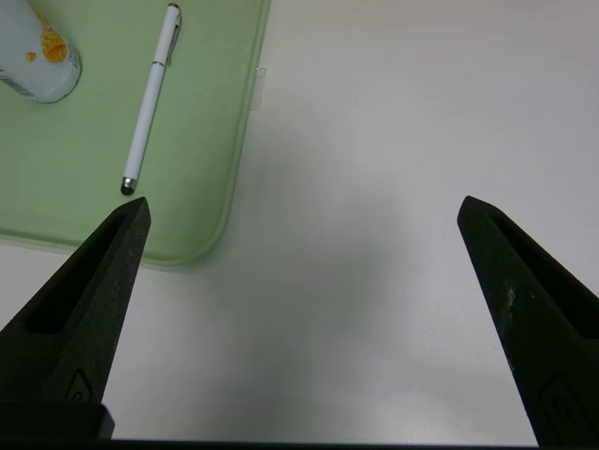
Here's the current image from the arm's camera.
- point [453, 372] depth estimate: 217 mm
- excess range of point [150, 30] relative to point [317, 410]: 65 mm
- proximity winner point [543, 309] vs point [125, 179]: point [543, 309]
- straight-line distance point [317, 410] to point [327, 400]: 7 mm
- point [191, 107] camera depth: 267 mm
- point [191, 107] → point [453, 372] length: 224 mm
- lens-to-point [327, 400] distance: 220 mm
